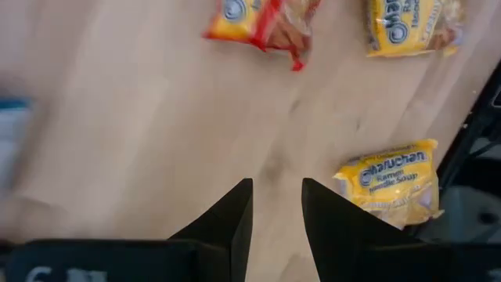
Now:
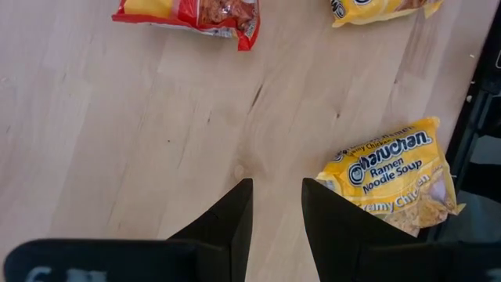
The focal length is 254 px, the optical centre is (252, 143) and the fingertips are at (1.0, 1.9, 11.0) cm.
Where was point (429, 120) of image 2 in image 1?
[429, 141]
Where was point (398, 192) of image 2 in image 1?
[395, 195]
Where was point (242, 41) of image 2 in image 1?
[295, 64]
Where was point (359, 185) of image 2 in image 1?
[366, 186]
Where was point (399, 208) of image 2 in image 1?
[394, 208]
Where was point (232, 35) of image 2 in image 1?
[288, 58]
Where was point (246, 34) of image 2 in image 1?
[300, 59]
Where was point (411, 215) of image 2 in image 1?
[402, 214]
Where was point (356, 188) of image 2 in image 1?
[363, 189]
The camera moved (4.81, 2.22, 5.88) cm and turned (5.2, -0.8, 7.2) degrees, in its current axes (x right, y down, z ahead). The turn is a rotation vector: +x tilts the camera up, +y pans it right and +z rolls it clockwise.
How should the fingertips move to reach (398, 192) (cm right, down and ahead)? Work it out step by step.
In image 1: (395, 195)
Lens distortion: small
Corrected for the turn = (395, 195) rotated by (-5.2, 0.8, -7.2) degrees = (410, 201)
Shift in x = 410 - 398 = 12 px
Pixels from centre = 410 - 252 = 158 px
Depth = (focal length * move right - pixels from centre * move ahead) / shift = (254 * 4.81 - 158 * 5.88) / 12 = (1221.74 - 929.04) / 12 = 292.7 / 12 = 24.4 cm
Right of the camera = (x - centre x) * depth / focal length = (398 - 252) * 24.4 / 254 = 14.0 cm
Down from the camera = (y - centre y) * depth / focal length = (192 - 143) * 24.4 / 254 = 4.7 cm
Offset = (right, down, depth) - fingertips = (14.0, 4.7, 24.4) - (1.0, 1.9, 11.0) = (13.0, 2.8, 13.4) cm
Would closing now pinch that exact spot? no
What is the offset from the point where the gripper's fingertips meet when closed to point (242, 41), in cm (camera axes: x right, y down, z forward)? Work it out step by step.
In image 1: (295, 64)
Lens distortion: small
Corrected for the turn = (295, 64) rotated by (-5.2, 0.8, -7.2) degrees = (289, 84)
Shift in x = 289 - 242 = 47 px
Pixels from centre = 289 - 252 = 37 px
Depth = (focal length * move right - pixels from centre * move ahead) / shift = (254 * 4.81 - 37 * 5.88) / 47 = (1221.74 - 217.56) / 47 = 1004.18 / 47 = 21.4 cm
Right of the camera = (x - centre x) * depth / focal length = (242 - 252) * 21.4 / 254 = -0.8 cm
Down from the camera = (y - centre y) * depth / focal length = (41 - 143) * 21.4 / 254 = -8.6 cm
Offset = (right, down, depth) - fingertips = (-0.8, -8.6, 21.4) - (1.0, 1.9, 11.0) = (-1.8, -10.5, 10.4) cm
Would closing now pinch that exact spot? no
